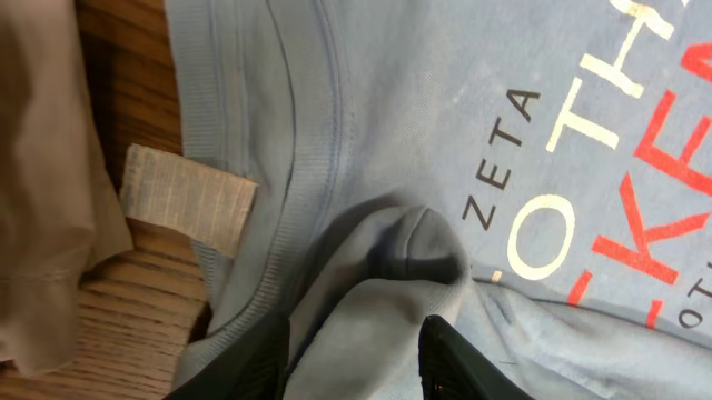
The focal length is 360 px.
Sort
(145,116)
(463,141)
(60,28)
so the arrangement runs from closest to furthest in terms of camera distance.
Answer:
(60,28) → (145,116) → (463,141)

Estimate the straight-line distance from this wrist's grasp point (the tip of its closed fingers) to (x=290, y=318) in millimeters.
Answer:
36

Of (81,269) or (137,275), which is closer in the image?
(81,269)

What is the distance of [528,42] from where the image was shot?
0.143 m

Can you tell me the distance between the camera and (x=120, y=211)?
0.416ft

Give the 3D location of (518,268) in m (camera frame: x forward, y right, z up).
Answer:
(0.164, 0.074, -0.031)

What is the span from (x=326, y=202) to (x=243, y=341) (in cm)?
7.5

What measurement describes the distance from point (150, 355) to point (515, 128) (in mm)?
175

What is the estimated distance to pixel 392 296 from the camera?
112 millimetres

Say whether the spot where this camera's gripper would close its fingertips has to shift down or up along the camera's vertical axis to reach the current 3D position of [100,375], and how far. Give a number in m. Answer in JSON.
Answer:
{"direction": "down", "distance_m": 0.036}

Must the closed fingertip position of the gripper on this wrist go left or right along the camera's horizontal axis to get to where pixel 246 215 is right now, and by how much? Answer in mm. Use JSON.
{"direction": "left", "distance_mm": 41}

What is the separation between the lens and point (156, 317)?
141 millimetres

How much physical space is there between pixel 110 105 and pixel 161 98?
0.017 m

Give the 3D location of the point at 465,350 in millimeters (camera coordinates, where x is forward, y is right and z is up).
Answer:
(72, 22, -30)

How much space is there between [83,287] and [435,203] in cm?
13.9

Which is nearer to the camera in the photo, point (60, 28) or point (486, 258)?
point (60, 28)

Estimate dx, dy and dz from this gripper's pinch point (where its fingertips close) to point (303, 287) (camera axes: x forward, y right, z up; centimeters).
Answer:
(4.5, -2.0, 0.0)

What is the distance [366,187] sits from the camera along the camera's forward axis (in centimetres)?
14.4

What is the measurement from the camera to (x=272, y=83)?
13.0 centimetres

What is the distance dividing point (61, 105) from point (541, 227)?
0.178 meters

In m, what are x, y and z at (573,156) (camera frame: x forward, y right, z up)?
(0.156, 0.094, 0.019)

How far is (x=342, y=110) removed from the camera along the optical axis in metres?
0.136

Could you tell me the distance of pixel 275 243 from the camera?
0.140 meters

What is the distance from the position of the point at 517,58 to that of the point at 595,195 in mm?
72

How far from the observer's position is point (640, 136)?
160 mm

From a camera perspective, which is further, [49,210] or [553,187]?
[553,187]

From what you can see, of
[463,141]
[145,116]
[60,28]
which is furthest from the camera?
[463,141]
